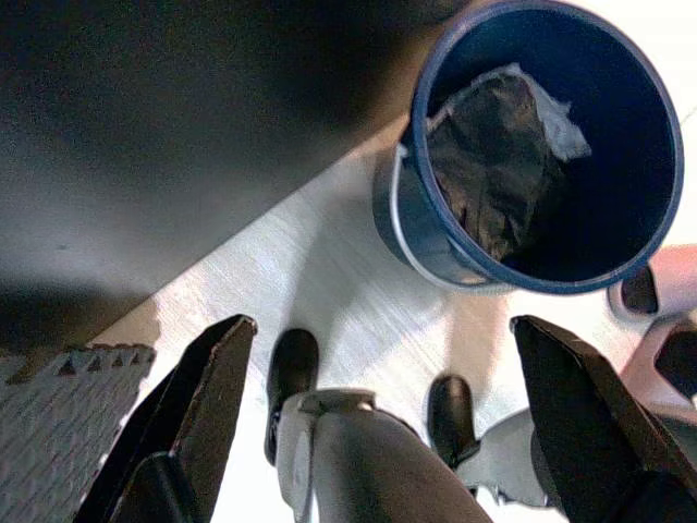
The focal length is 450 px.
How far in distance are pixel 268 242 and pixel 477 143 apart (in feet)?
1.03

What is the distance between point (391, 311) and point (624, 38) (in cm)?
43.2

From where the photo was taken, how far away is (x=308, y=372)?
0.59m

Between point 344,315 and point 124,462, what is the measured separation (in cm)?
58.7

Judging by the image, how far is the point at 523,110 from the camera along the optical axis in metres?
0.49

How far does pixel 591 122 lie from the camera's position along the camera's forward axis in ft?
1.73

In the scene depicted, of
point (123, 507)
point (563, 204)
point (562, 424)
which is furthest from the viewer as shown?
point (563, 204)

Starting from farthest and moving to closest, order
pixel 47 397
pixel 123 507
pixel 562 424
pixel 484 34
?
1. pixel 484 34
2. pixel 47 397
3. pixel 562 424
4. pixel 123 507

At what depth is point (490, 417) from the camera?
69.2 centimetres

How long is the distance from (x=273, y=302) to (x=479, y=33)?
418 mm

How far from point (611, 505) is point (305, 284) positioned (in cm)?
57.8

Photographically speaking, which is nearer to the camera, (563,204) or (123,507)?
(123,507)

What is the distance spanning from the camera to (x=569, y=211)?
561 mm

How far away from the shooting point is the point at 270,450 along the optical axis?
590mm

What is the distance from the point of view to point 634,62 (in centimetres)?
45.1

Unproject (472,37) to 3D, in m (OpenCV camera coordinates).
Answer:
(0.117, -0.219, 0.436)

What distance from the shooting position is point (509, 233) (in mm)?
545

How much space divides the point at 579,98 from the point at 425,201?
268mm

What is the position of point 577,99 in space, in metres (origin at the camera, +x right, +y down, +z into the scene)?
(0.266, -0.189, 0.523)

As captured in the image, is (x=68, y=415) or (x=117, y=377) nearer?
(x=68, y=415)

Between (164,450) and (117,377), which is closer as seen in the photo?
(164,450)

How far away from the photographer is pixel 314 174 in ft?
2.11

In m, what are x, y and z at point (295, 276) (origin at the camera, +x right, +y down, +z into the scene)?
(-0.083, 0.024, 0.641)
